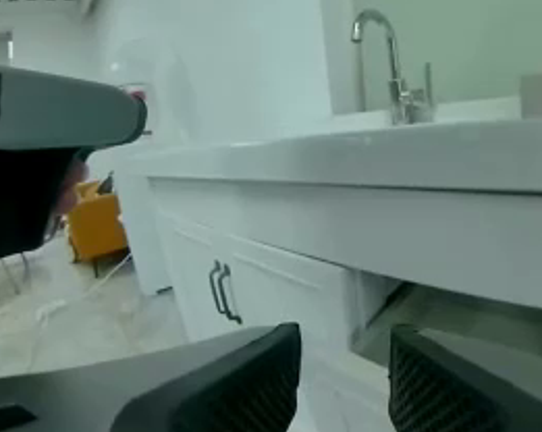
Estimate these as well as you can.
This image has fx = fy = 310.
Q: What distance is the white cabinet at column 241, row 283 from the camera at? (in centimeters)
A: Approximately 57.3 cm.
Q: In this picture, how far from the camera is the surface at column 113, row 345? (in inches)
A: Its depth is about 57.8 in.
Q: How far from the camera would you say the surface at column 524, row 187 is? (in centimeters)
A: I'd say 16.8 cm.
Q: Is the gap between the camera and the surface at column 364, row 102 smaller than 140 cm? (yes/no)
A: Yes.
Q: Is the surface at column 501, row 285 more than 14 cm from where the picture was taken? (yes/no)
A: Yes.
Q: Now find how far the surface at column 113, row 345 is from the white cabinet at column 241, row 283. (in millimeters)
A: About 1252 mm apart.
